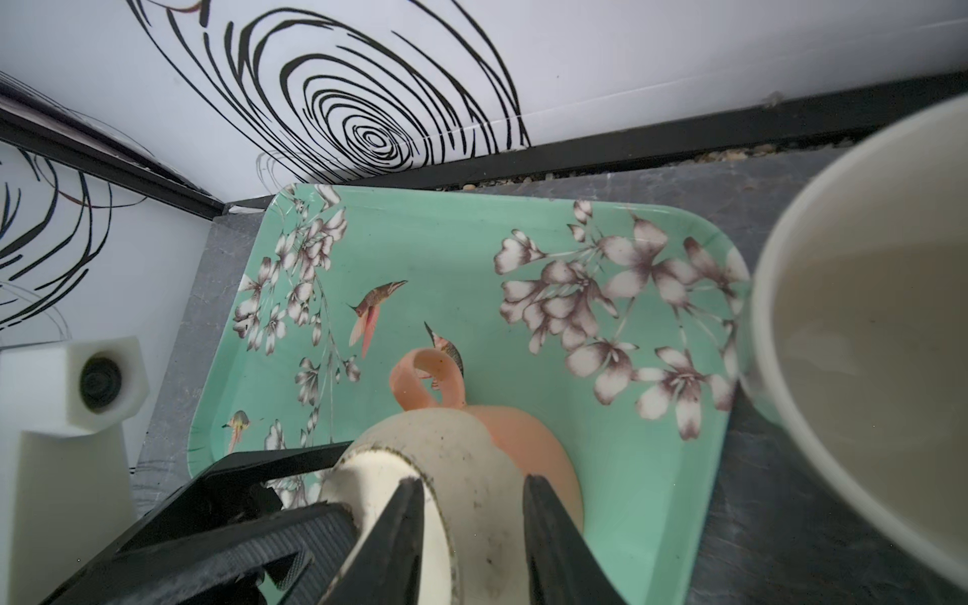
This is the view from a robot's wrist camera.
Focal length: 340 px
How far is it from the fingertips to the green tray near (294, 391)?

approximately 27 centimeters

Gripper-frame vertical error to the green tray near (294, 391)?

12 centimeters down

